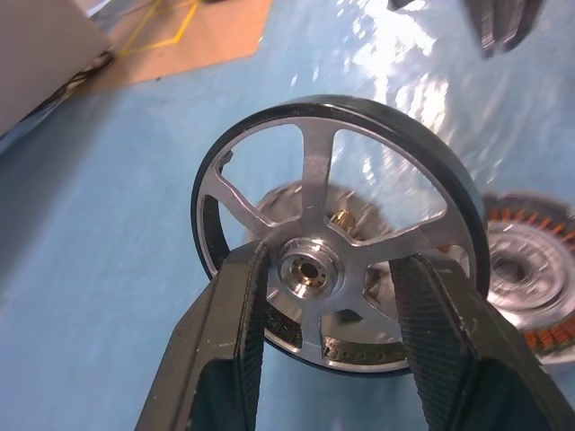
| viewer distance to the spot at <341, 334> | 4.7 inches |
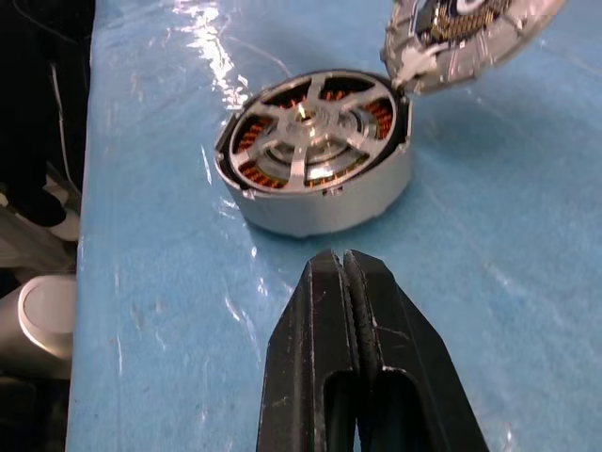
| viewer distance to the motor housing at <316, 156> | 6.3 inches |
